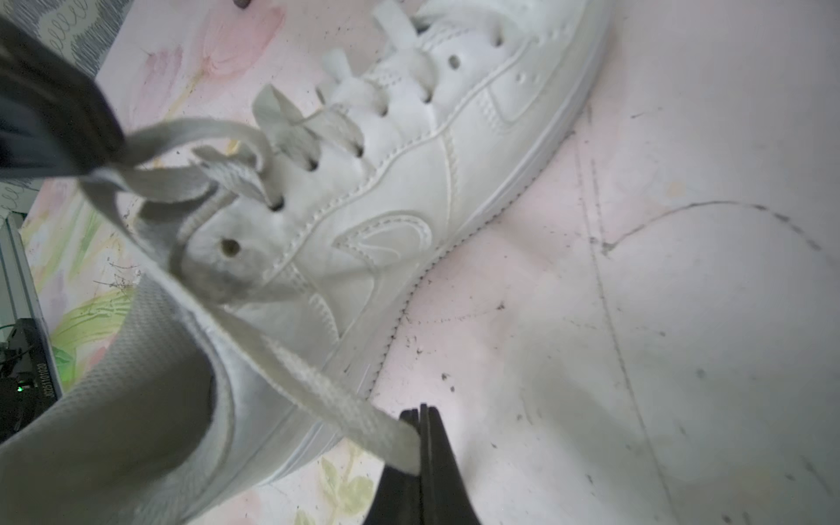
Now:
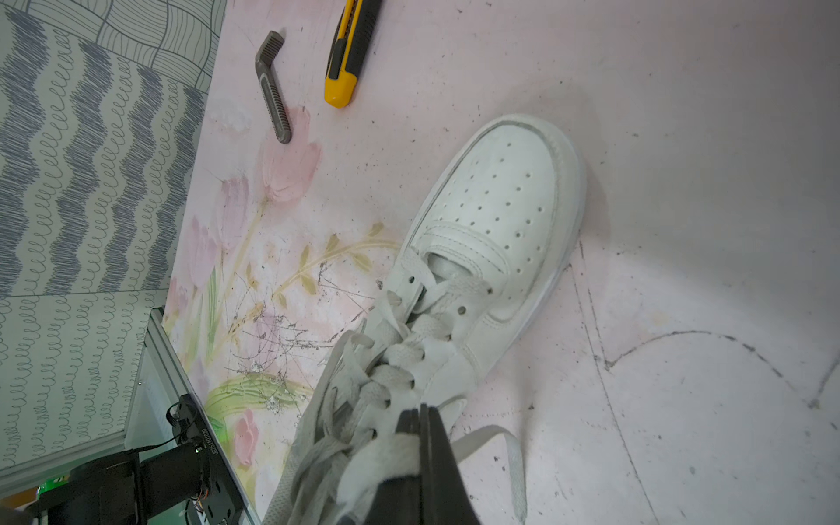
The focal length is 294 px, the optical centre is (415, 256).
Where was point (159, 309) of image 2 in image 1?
[21, 213]
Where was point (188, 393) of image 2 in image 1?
[32, 317]
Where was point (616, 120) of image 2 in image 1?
out of view
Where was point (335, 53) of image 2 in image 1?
out of view
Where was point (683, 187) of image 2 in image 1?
[716, 41]
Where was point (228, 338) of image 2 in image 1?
[109, 243]
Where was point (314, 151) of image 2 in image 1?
[275, 16]
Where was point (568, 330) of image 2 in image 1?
[562, 209]
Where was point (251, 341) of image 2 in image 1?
hidden
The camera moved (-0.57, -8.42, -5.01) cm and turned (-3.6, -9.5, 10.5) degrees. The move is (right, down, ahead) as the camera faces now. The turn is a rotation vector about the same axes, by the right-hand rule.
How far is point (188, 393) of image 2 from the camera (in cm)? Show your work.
In image 1: (32, 317)
Lens distortion: small, but non-square pixels can throw off triangulation
Depth by eye ≈ 46.2 cm
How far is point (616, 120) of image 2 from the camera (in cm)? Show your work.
In image 1: out of view, so can't triangulate
Depth by eye ≈ 16.4 cm
